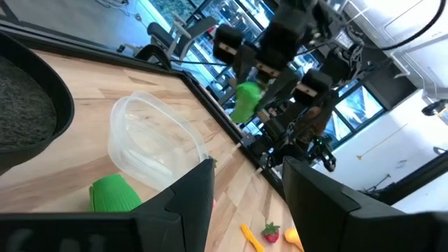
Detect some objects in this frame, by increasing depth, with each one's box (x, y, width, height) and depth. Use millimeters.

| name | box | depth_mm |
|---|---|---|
| black pan | [0, 32, 74, 143] | 176 |
| clear plastic container | [108, 91, 100, 99] | 394 |
| red strawberry | [262, 222, 18, 21] | 476 |
| black office chair | [118, 13, 99, 48] | 2818 |

